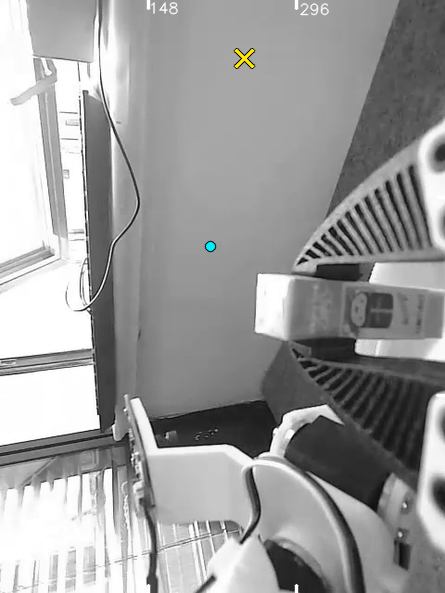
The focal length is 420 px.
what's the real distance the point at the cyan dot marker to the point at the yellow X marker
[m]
0.205 m
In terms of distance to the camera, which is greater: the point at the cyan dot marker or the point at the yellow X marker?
the point at the cyan dot marker
